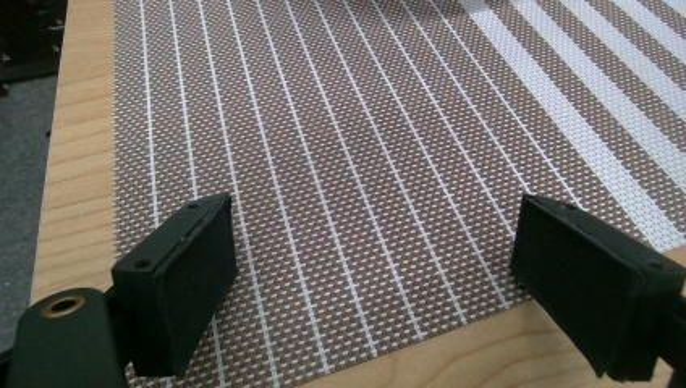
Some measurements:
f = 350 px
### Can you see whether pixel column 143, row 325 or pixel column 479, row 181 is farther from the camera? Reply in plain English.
Pixel column 479, row 181.

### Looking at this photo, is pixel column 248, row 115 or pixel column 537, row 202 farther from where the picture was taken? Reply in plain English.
Pixel column 248, row 115, it's more distant.

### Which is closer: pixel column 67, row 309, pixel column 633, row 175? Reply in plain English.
Pixel column 67, row 309 is closer.

